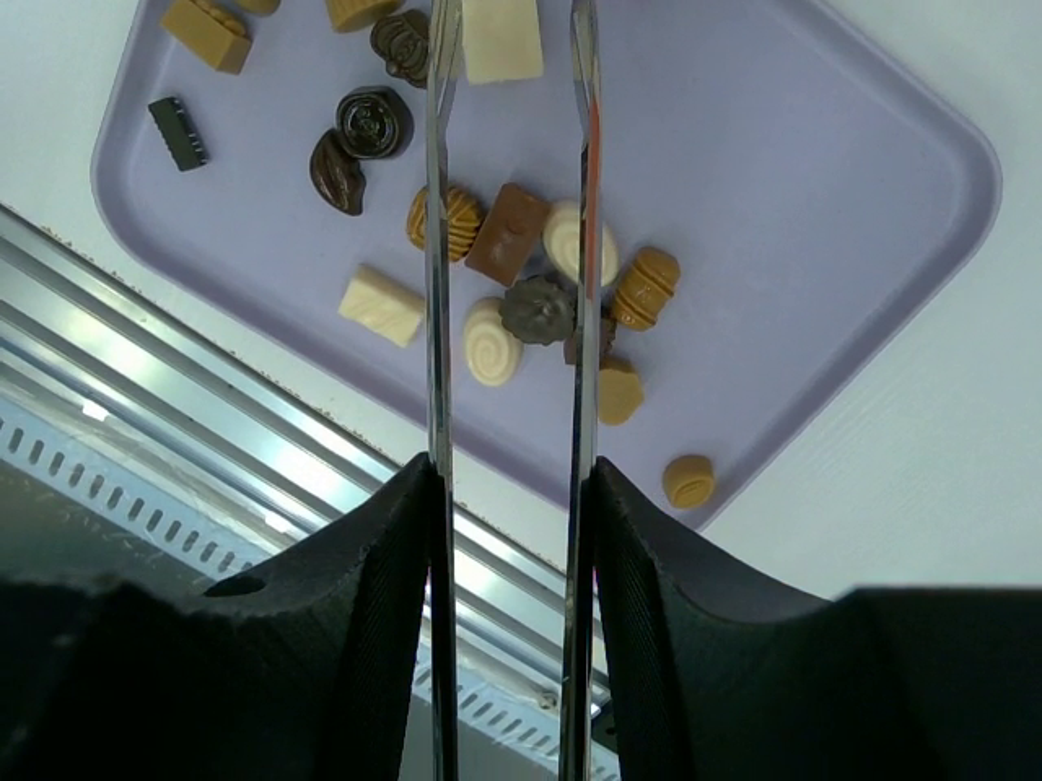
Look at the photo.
Prompt: Can you estimate how wide the chocolate located at (512, 228) actually is in cm? A rough figure will do.
Response: Close to 2 cm.

Prompt: The chocolate located at (512, 228), length end to end in cm? A rough figure will do.
Response: I'd guess 3 cm.

Prompt: Work out how far the chocolate located at (512, 228) is from the camera's viewpoint. Give it in cm. A rough figure will do.
Response: I'd estimate 24 cm.

